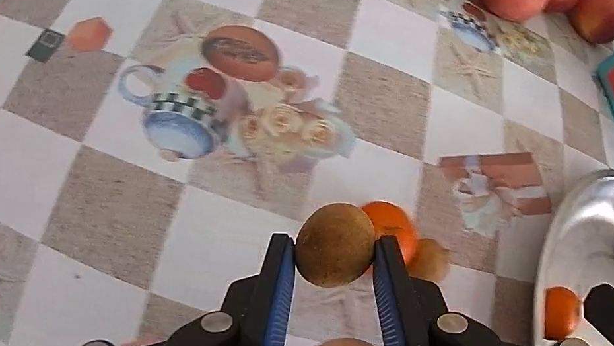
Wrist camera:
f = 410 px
Query: A sideways reach starts at the orange at [561, 301] and ends at the small round brown fruit at [334, 244]. Which image direction is that, left or right? Return JSON.
Result: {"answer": "left"}
Query: Someone behind the camera is looking at the small round brown fruit at [334, 244]. Which way should they turn their head to see the orange at [561, 301], right or left? Return JSON.
Result: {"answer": "right"}
Query: A time-of-flight sensor at the camera times light round trips. Which gives the shorter round trip: the small round brown fruit at [334, 244] or the orange at [561, 301]? Return JSON.
Result: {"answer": "the small round brown fruit"}
Query: If the picture were flipped upside down, would the orange at [561, 301] be above the small round brown fruit at [334, 244]? Return JSON.
Result: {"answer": "yes"}
